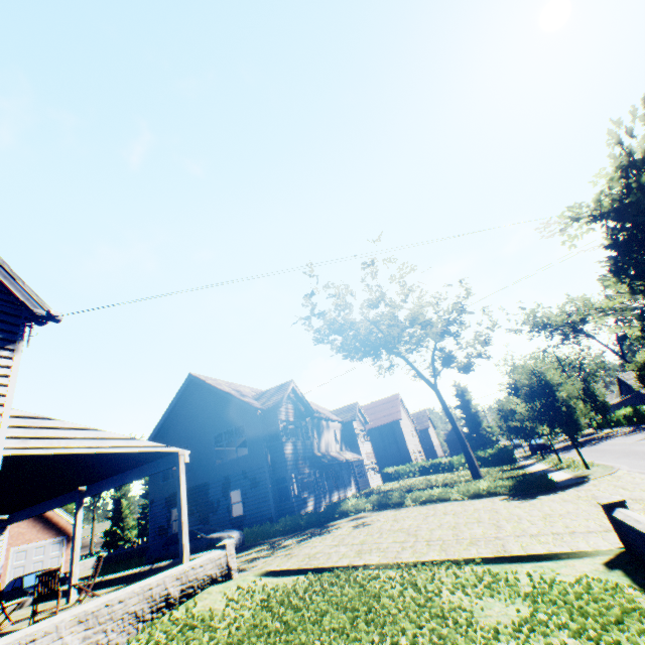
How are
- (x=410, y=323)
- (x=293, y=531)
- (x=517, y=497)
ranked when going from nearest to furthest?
(x=517, y=497)
(x=293, y=531)
(x=410, y=323)

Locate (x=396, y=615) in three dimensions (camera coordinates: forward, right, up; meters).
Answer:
(6.06, 1.39, -5.50)

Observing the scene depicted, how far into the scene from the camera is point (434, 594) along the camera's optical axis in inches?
262

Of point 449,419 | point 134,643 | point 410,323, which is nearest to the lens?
point 134,643

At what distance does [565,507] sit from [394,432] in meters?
34.5

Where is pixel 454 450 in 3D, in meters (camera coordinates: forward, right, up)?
(65.44, 26.69, -26.07)

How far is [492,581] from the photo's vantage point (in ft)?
22.2

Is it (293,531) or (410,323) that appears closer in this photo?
(293,531)

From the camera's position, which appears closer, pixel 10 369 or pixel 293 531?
pixel 10 369

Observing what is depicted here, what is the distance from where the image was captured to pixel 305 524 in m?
18.2

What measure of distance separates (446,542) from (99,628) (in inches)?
350

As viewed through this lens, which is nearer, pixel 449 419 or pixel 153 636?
pixel 153 636

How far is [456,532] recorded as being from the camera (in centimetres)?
1056

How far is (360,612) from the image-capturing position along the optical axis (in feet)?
21.1

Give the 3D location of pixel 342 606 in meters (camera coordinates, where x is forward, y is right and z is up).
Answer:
(6.81, 0.41, -5.99)

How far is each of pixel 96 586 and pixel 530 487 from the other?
19.2 m

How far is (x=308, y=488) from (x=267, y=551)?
8.95 m

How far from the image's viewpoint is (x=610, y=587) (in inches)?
219

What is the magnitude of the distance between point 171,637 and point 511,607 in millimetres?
6825

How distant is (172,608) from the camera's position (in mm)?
8375

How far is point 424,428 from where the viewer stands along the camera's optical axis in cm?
6862

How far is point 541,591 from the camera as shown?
5938 mm

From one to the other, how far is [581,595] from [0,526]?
19.9 metres
